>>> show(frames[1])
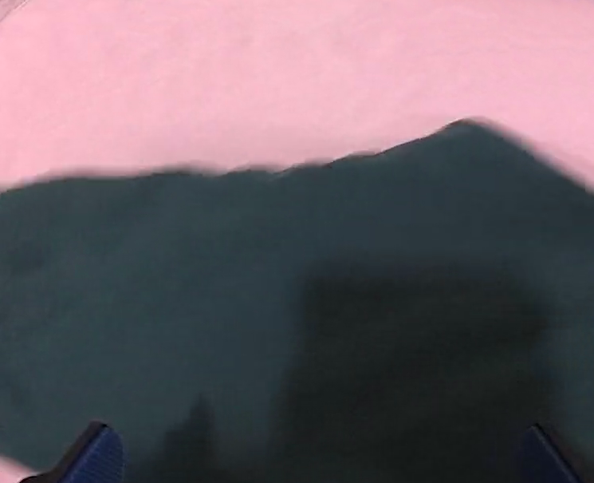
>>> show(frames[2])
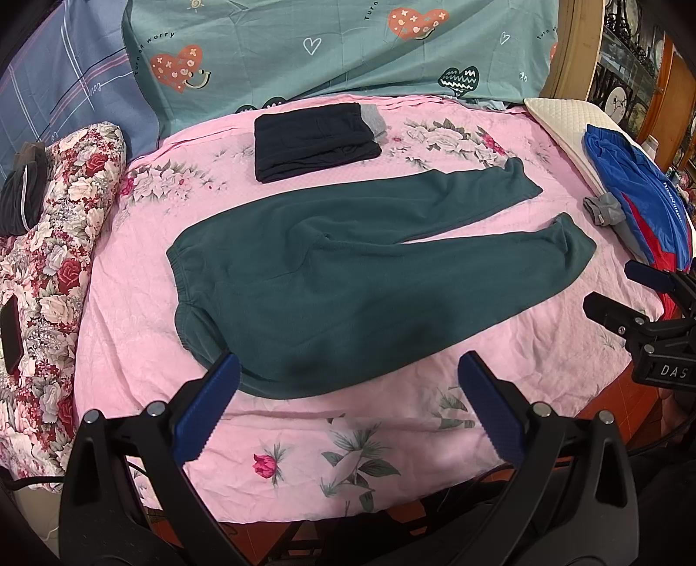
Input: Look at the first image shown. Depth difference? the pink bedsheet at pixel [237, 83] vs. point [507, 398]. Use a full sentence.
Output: Seen from the camera, the pink bedsheet at pixel [237, 83] lies further off than point [507, 398] by about 11.2 centimetres.
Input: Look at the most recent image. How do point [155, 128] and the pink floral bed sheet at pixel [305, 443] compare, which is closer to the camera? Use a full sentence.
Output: The nearer to the camera, of point [155, 128] and the pink floral bed sheet at pixel [305, 443], is the pink floral bed sheet at pixel [305, 443].
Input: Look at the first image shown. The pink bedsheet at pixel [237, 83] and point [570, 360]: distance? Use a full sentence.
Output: The estimated distance from point [570, 360] to the pink bedsheet at pixel [237, 83] is 23.3 centimetres.
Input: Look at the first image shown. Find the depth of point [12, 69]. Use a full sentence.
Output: Point [12, 69] lies at roughly 32.0 centimetres from the camera.
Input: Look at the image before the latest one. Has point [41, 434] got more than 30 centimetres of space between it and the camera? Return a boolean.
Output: False
